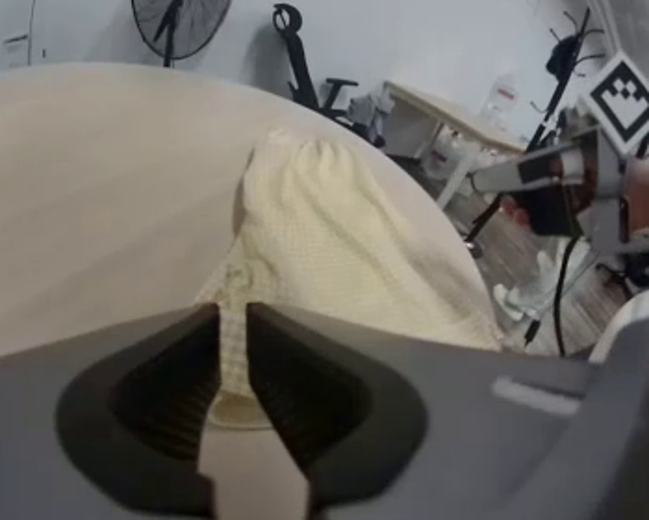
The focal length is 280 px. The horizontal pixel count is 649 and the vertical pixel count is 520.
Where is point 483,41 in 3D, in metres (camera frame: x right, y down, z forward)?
(1.718, -1.913, 2.170)

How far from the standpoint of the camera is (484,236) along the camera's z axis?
2440 mm

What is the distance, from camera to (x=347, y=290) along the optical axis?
10.98 inches

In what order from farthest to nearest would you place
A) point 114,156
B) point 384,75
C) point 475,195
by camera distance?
point 475,195
point 384,75
point 114,156

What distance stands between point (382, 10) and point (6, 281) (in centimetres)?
236.8

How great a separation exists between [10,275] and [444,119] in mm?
2100

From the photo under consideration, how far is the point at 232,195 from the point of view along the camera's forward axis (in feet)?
0.965

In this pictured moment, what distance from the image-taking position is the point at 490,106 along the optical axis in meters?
2.837

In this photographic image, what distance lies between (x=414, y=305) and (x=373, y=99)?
1353 millimetres

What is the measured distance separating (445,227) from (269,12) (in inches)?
65.93

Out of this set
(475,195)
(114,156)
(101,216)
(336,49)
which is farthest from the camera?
(475,195)

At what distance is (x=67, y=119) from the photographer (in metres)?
0.254

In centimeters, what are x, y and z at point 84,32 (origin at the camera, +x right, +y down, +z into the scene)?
(-124.0, -116.5, 77.7)

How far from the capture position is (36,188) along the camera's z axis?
0.565 ft

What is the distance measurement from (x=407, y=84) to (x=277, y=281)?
99.46 inches

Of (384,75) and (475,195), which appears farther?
(475,195)

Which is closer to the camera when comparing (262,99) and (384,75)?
(262,99)

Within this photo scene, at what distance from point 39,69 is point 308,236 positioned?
70.7cm

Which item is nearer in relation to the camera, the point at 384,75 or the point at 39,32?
the point at 39,32

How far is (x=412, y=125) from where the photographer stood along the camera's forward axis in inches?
100.45

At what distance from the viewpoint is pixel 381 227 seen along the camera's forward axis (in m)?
0.373

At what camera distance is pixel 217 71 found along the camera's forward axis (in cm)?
137.0

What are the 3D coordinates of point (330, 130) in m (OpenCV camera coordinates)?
(0.025, -0.280, 0.586)
